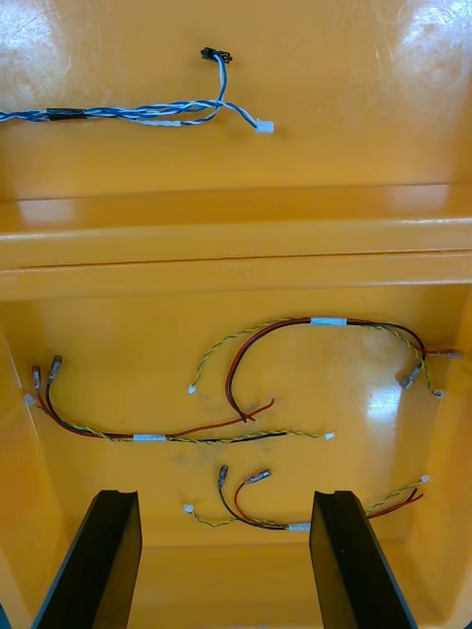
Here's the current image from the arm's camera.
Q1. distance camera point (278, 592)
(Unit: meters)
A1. 0.313 m.

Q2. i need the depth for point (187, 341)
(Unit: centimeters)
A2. 25.4 cm.

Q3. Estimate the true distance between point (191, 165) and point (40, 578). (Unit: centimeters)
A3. 32.1 cm.

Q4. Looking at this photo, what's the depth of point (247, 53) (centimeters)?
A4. 18.7 cm.

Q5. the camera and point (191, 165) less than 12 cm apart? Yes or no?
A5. No.

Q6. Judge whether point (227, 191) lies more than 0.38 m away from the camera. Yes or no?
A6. No.

